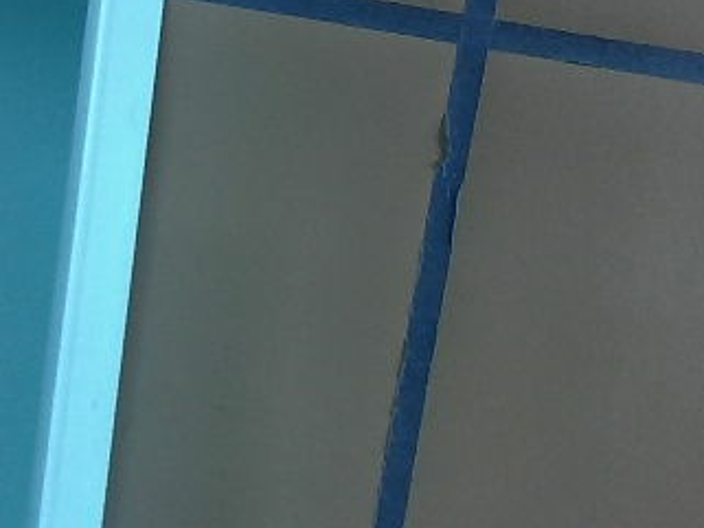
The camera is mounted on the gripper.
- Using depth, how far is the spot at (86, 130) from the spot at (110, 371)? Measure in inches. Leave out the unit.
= 4.2
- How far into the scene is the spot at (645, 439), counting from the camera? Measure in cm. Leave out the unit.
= 34.6
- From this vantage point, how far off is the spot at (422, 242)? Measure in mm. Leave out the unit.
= 342
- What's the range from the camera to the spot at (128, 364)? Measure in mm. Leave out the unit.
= 347
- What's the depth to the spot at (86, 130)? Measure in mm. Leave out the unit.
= 240
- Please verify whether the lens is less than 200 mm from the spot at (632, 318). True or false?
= false
